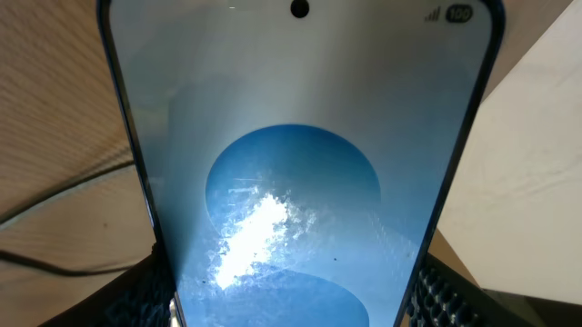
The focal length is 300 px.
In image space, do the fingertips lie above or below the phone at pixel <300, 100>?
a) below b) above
a)
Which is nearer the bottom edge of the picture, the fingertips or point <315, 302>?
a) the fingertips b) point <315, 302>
b)
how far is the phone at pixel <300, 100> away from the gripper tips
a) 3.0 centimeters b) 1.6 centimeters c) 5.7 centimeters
c)
